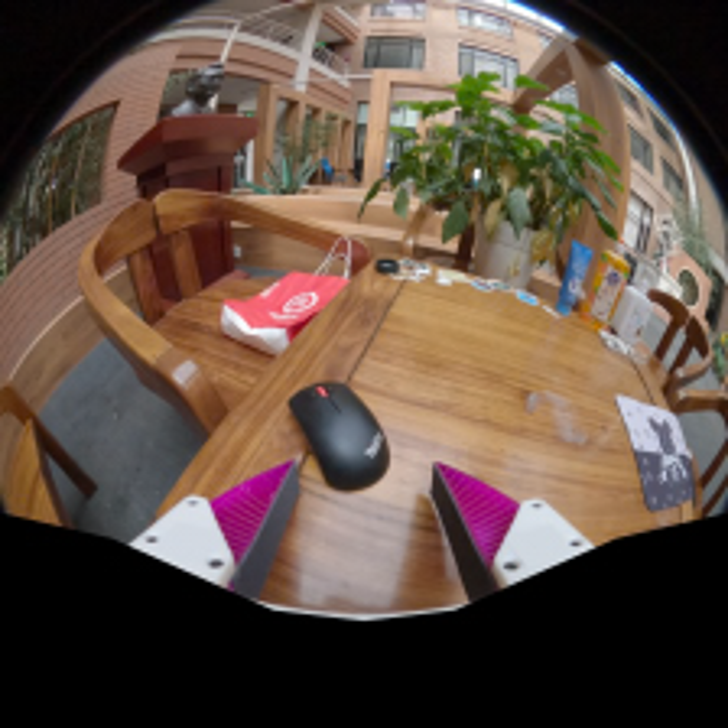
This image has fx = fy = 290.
Input: Determine whether the dark computer mouse located at (349, 446) is narrower than 9 centimeters.
Output: Yes
Input: Guess how far the dark computer mouse located at (349, 446) is from the lens. A rough figure will do.
Output: Approximately 19 centimeters
